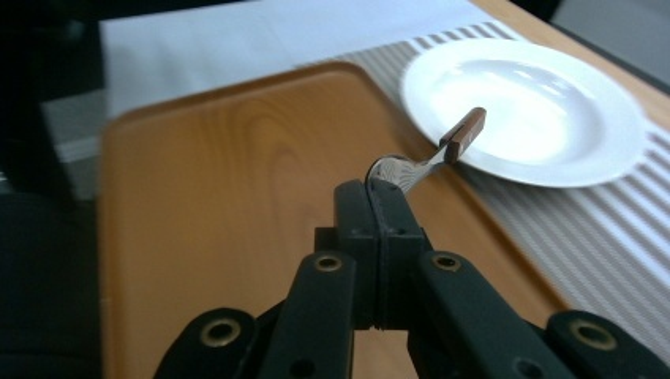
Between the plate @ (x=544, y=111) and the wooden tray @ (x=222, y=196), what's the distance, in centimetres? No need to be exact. 32 centimetres
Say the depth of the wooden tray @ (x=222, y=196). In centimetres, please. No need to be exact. 28 centimetres
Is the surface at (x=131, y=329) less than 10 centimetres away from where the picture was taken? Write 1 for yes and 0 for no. 0
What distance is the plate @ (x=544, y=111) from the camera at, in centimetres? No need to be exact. 34 centimetres
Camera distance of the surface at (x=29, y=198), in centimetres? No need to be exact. 27 centimetres
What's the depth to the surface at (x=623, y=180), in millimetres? 295 millimetres
